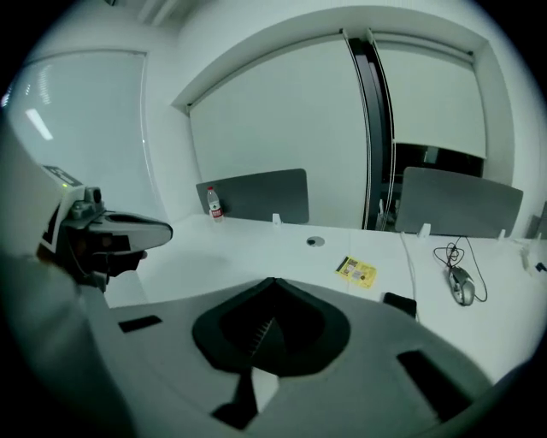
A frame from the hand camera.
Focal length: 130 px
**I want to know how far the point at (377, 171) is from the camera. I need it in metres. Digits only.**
0.529

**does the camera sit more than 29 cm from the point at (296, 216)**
yep

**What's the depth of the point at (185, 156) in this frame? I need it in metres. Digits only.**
0.973

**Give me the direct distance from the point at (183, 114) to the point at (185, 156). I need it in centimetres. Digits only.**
41.9

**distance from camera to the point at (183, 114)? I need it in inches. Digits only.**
33.8

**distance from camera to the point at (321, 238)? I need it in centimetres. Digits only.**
47.8

